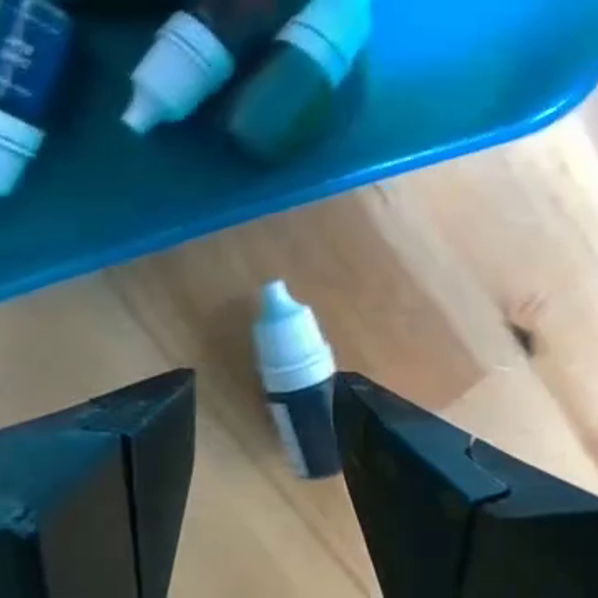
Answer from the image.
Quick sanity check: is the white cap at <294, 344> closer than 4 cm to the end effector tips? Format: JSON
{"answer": true}
